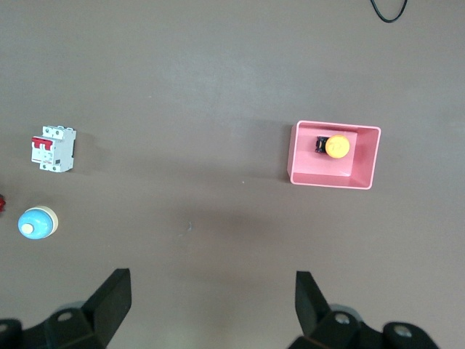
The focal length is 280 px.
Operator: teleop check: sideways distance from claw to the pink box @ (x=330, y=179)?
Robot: Right 0.196m
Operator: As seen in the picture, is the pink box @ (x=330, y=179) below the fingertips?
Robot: No
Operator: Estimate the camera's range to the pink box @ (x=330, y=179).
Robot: 0.528m
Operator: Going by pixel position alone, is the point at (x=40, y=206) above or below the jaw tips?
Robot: Above
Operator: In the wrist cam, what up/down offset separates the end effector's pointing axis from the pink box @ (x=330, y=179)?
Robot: Up 0.010m
